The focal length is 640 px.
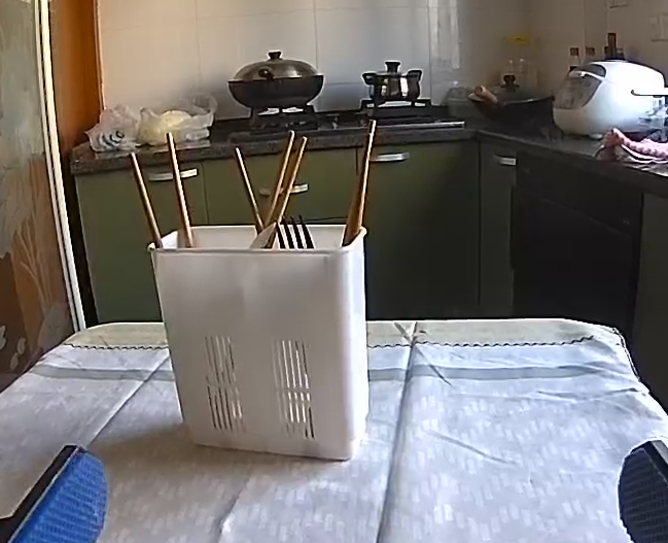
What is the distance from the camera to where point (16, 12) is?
1382 millimetres

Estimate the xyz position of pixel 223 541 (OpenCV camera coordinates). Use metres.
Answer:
(-0.069, 0.166, 0.364)

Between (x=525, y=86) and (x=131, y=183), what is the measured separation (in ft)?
4.890

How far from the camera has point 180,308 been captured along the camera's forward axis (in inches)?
16.92

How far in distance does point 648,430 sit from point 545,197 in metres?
1.201

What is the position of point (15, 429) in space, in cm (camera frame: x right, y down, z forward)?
(-28.1, 13.7, 49.8)

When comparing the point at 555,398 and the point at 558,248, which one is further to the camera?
the point at 558,248

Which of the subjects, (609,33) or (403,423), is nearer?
(403,423)

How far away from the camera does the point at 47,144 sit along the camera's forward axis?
1.670 m

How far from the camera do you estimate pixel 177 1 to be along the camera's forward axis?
221.6 cm

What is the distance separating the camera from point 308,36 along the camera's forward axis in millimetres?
2323

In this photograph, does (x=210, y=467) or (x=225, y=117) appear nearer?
(x=210, y=467)

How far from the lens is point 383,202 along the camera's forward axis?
1.988 m

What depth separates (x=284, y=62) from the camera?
2.058 m

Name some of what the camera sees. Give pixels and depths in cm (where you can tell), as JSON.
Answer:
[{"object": "dark fork", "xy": [296, 233]}, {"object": "holder", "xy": [274, 341], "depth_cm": 41.9}]

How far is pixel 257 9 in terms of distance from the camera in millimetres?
2270

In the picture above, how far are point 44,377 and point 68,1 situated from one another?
6.015 feet

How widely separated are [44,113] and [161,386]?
54.13 inches
